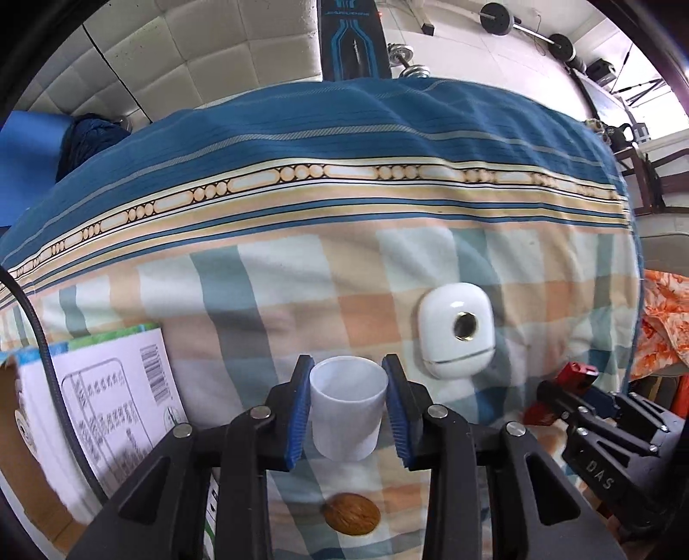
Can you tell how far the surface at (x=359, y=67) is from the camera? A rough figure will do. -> 74 centimetres
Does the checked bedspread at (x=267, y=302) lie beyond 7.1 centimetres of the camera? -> yes
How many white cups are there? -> One
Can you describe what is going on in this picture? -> A black gripper with blue pads holds a small white cup over a checked cloth with a blue striped border. A rounded white device and a brown nut-like object lie on the cloth, with a box and printed packaging at the left. A second gripper at the right is by a red object, and dumbbells and a barbell sit on the floor in the background.
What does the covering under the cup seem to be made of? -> Woven fabric
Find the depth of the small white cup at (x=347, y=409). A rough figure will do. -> 10 centimetres
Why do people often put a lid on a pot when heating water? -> A lid keeps heat in, so the water boils sooner.
